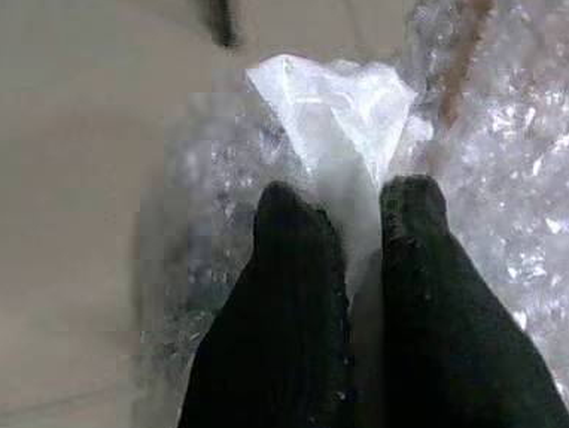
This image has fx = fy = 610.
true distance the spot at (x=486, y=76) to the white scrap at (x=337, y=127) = 42 mm
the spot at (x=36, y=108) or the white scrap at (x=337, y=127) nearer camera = The white scrap at (x=337, y=127)
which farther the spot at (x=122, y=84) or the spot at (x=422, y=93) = The spot at (x=122, y=84)
